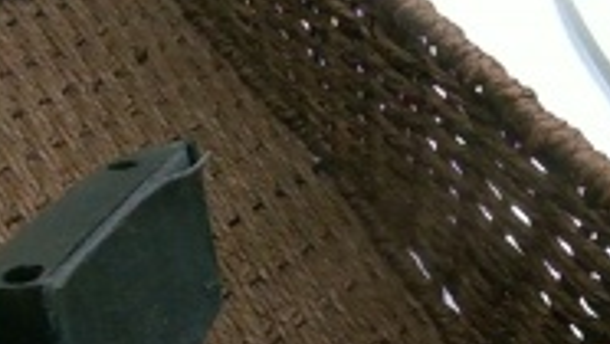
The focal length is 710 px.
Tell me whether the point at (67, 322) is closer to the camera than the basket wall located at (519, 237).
yes
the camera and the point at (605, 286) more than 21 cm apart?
no
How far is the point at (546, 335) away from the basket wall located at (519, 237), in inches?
approximately 1.3 in
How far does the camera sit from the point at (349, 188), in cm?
approximately 28.3 cm
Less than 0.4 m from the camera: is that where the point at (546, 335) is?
yes
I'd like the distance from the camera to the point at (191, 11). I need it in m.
approximately 0.352 m
